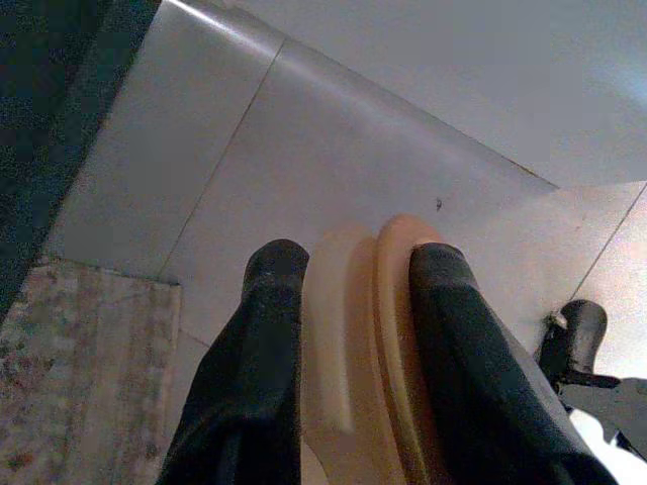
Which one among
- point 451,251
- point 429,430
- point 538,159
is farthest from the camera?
point 538,159

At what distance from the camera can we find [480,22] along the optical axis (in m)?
0.356

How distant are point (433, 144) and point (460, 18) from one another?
258 millimetres

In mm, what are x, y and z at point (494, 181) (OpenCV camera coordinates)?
(250, -90, 613)

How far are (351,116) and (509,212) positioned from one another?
0.278 metres

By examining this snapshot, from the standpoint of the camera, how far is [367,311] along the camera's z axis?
0.246 feet

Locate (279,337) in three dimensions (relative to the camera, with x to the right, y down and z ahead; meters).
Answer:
(-0.007, 0.014, 0.061)

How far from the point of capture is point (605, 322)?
2.034ft

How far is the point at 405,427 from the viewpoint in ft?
0.204

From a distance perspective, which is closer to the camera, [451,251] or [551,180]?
[451,251]

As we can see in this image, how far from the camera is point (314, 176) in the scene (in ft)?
2.087

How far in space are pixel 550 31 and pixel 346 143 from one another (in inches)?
13.27

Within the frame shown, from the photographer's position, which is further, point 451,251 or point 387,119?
point 387,119

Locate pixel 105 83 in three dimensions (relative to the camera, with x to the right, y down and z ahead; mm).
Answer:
(-334, -240, 619)

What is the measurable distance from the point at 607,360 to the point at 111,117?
0.849 metres

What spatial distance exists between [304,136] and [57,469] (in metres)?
0.637

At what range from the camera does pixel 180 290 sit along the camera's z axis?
0.634 meters

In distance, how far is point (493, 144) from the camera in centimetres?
59.3

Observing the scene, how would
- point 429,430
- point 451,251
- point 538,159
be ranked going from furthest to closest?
point 538,159 → point 451,251 → point 429,430

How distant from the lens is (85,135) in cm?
62.3

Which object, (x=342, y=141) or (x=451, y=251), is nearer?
(x=451, y=251)

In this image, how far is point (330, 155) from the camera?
63.3 centimetres

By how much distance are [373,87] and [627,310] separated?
1.680 ft
